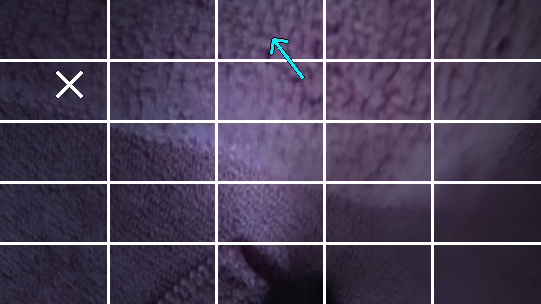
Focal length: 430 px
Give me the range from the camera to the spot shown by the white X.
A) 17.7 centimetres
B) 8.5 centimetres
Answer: B)
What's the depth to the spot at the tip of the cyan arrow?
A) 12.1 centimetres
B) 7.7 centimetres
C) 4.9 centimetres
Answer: B)
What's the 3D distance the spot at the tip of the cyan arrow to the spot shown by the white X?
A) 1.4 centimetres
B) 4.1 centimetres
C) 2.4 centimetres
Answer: B)
